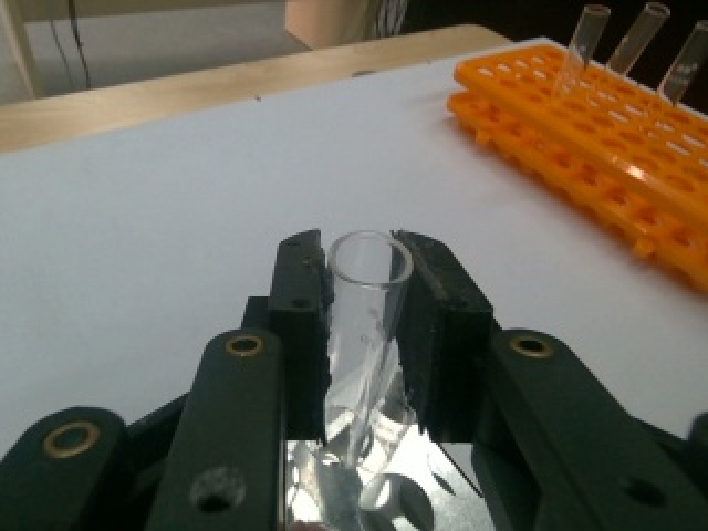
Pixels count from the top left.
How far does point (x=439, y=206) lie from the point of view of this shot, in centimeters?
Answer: 33.0 cm.
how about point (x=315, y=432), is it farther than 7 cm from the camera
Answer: Yes.
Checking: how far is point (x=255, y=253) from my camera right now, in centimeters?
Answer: 27.1 cm.
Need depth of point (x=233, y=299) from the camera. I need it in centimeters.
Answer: 24.5 cm.
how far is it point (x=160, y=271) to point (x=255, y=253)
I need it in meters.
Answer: 0.053 m.
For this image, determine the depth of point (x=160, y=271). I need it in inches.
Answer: 9.8 in.
